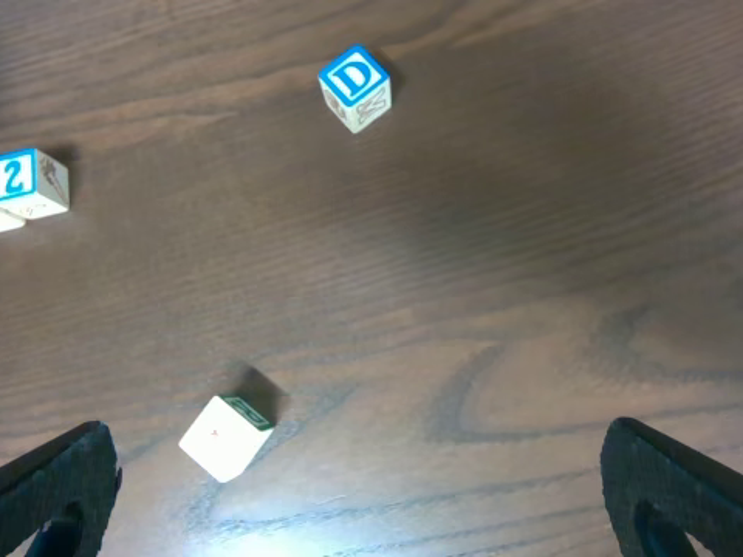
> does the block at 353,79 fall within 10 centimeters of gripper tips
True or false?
False.
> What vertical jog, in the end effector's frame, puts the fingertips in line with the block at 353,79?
5.5 centimeters up.
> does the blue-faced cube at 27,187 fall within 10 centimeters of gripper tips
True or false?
False.
